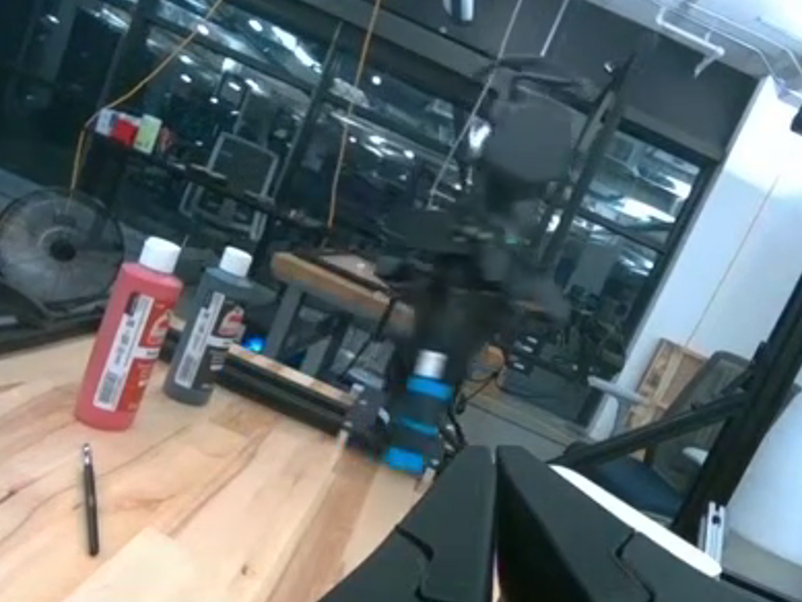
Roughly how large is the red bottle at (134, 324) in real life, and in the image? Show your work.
True size: about 16.7 cm
Endpoints: (98, 428), (164, 240)
Size in the image = sqrt((164 - 98)^2 + (428 - 240)^2) = 199 px
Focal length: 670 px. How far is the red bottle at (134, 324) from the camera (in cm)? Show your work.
Distance = focal length * true size / size in the image = 670 * 16.7 / 199 = 56.2 cm
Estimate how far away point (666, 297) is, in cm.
419.3
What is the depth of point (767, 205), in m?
4.001
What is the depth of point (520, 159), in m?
0.528
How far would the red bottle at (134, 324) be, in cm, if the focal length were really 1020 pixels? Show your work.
Distance = focal length * true size / size in the image = 1020 * 16.7 / 199 = 85.6 cm
